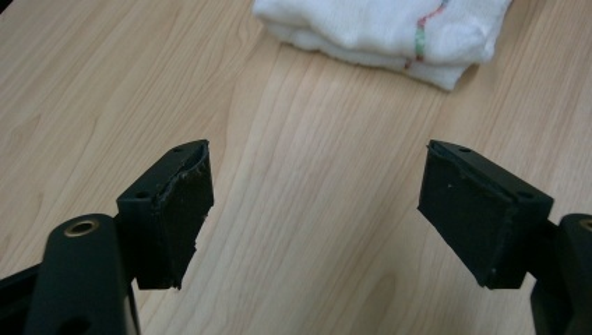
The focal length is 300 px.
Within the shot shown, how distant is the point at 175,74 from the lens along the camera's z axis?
0.719 ft

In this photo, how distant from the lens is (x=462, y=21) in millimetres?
148

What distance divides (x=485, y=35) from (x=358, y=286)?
13.4cm

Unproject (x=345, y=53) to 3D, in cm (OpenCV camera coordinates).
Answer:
(3.0, -6.7, 17.8)

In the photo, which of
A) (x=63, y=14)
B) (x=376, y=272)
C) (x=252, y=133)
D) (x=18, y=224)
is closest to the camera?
(x=376, y=272)

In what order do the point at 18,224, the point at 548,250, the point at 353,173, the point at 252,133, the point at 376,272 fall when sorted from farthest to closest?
the point at 18,224
the point at 252,133
the point at 353,173
the point at 376,272
the point at 548,250

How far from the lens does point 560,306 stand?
0.061 m

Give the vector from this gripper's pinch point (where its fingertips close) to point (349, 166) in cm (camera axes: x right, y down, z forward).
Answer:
(1.8, -0.7, 4.4)

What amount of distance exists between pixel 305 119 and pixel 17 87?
0.906 ft

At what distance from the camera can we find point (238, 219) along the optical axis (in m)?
0.162

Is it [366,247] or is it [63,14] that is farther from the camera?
[63,14]

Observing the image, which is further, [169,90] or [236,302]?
[169,90]

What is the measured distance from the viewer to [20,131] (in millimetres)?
244

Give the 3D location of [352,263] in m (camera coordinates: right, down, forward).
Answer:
(0.027, 0.044, 0.139)

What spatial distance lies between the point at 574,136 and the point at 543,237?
0.332ft

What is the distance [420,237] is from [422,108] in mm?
68

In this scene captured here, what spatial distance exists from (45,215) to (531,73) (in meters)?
0.300

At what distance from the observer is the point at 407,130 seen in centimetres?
15.6

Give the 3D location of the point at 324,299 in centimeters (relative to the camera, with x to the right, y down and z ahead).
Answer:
(1.4, 6.0, 13.6)

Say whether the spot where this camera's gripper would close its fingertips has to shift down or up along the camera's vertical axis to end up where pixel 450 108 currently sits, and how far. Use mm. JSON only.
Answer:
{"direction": "up", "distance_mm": 37}

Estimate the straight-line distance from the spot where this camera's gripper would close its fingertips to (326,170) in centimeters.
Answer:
4.7

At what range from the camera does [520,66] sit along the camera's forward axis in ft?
0.502

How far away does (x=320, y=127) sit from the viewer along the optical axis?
17.0cm

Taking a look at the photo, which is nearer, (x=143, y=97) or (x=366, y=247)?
(x=366, y=247)

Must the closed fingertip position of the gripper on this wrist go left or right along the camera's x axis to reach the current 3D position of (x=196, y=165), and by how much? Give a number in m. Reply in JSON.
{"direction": "left", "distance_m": 0.040}

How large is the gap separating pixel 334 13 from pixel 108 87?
18.4cm

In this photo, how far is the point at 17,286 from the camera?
0.061m
